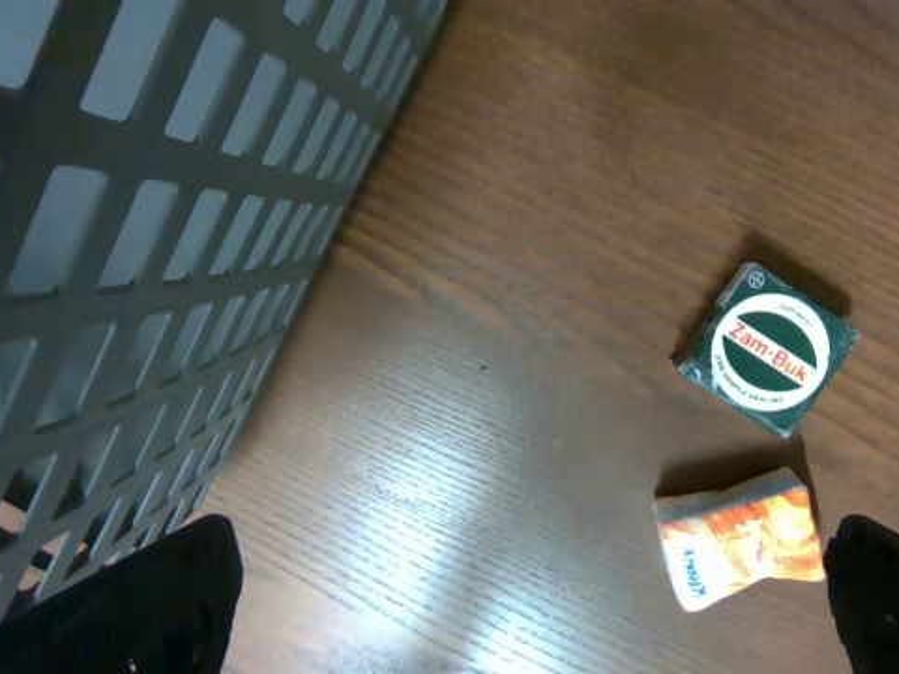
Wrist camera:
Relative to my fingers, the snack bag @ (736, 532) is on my right.
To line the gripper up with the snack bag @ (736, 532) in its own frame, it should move 0.101 m right and 0.138 m down.
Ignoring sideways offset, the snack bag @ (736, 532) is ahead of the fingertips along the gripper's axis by 0.148 m.
